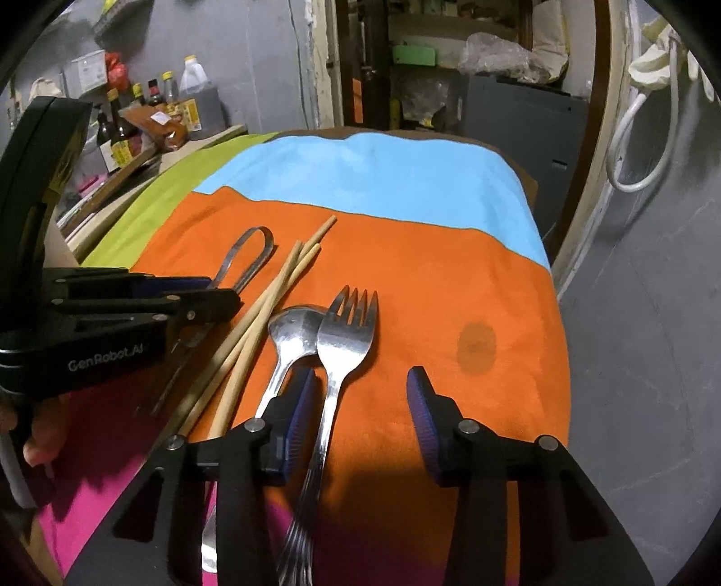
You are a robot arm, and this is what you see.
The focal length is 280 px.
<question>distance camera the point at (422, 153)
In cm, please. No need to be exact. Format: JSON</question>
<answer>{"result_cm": 27}</answer>
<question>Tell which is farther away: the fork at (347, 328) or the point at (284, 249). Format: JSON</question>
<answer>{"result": "point at (284, 249)"}</answer>
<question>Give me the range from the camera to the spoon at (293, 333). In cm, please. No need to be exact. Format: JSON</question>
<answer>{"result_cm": 13}</answer>
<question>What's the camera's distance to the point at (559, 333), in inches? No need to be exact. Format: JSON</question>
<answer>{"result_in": 5}</answer>
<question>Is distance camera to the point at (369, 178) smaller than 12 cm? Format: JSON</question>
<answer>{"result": false}</answer>
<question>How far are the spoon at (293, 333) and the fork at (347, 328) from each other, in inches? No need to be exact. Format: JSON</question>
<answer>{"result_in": 1}</answer>
